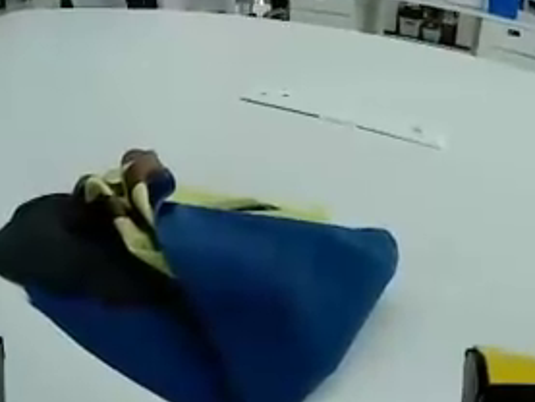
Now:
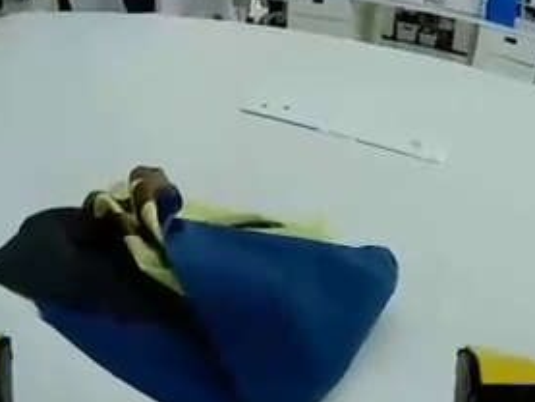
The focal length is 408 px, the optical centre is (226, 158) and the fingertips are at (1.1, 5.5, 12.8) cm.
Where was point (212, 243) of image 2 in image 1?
[206, 226]
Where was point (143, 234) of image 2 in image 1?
[134, 216]
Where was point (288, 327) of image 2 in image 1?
[282, 310]
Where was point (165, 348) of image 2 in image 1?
[155, 333]
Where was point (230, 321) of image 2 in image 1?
[223, 305]
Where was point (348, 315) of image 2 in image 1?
[346, 299]
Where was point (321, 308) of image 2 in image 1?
[318, 291]
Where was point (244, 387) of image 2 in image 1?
[236, 372]
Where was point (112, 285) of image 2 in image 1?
[103, 270]
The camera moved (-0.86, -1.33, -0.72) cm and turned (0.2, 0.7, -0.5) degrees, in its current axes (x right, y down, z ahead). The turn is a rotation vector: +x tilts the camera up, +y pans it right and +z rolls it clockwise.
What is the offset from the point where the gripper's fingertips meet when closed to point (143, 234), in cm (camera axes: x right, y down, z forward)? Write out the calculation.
Same point in image 1: (134, 216)
Lens distortion: small
Corrected for the turn = (134, 216) rotated by (-0.2, -0.7, 0.5) degrees = (128, 217)
Shift in y = 217 - 234 = -17 px
Pixels from centre = 217 - 158 = 59 px
Depth = (focal length * move down - pixels from centre * move ahead) / shift = (408 * (-1.33) - 59 * (-0.72)) / (-17) = (-542.64 - (-42.48)) / (-17) = -500.16 / (-17) = 29.4 cm
Right of the camera ≈ -6.1 cm
Down from the camera ≈ 5.7 cm
From the fingertips = (right, down, depth) - fingertips = (-6.1, 5.7, 29.4) - (1.1, 5.5, 12.8) = (-7.2, 0.2, 16.6) cm
If I closed now, would that point be between the fingertips? no
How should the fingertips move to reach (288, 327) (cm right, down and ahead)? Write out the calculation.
Same point in image 1: (282, 310)
Lens distortion: too large to triangulate
Depth ≈ 22.7 cm
Right of the camera ≈ 3.7 cm
Down from the camera ≈ 10.1 cm
From the fingertips = (right, down, depth) - fingertips = (3.7, 10.1, 22.7) - (1.1, 5.5, 12.8) = (2.6, 4.6, 9.9) cm
If I closed now, would that point be between the fingertips? no
